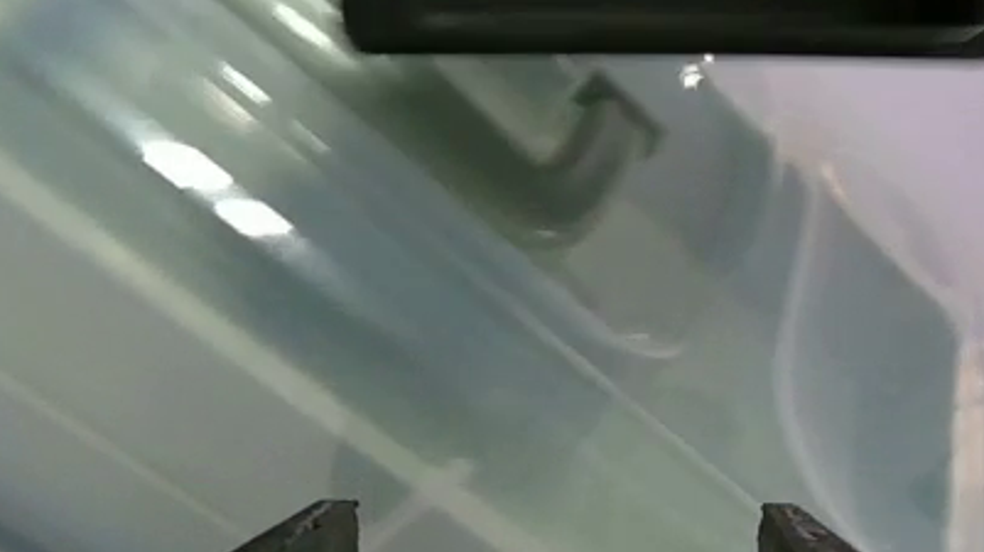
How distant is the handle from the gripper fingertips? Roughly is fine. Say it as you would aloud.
seventy-two millimetres
